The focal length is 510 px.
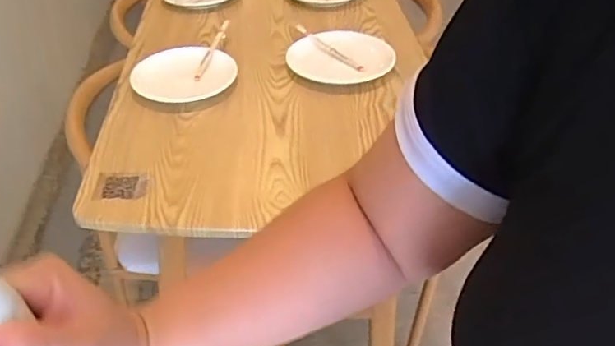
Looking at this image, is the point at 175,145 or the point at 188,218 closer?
the point at 188,218

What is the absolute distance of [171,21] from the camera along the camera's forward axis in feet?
3.722

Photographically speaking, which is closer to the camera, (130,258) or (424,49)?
(130,258)

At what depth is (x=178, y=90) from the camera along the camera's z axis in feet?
2.928

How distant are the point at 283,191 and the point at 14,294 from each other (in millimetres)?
524

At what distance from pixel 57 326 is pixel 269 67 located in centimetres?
82.5

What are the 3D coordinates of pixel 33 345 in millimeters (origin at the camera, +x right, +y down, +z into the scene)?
(-114, 72, 194)

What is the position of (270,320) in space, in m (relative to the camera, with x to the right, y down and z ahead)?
(-0.023, 0.090, 0.308)

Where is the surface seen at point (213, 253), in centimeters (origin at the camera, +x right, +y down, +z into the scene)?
(-18.6, 15.9, 98.9)

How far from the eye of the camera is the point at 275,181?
2.460 feet

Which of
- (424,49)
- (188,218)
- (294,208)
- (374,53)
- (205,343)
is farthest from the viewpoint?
(424,49)

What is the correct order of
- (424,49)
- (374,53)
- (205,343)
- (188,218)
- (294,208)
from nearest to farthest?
1. (205,343)
2. (294,208)
3. (188,218)
4. (374,53)
5. (424,49)

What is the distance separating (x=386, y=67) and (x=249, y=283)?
697 mm

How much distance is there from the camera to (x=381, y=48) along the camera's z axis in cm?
98.2

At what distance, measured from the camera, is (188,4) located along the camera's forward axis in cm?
117.0

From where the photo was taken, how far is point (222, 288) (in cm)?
30.9

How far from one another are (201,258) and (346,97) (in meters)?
0.404

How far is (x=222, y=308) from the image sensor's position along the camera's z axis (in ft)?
0.981

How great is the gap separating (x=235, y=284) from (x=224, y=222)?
0.376 metres

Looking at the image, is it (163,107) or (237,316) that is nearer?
(237,316)

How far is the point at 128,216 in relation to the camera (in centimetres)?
68.1

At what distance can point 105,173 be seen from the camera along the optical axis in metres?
0.744

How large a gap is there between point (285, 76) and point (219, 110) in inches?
5.98
